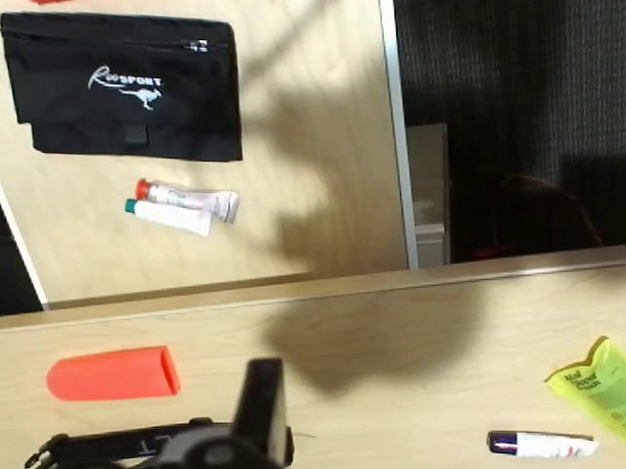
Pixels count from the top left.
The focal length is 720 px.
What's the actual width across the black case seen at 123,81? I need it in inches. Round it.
4 inches.
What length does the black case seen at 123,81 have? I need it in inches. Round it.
7 inches.
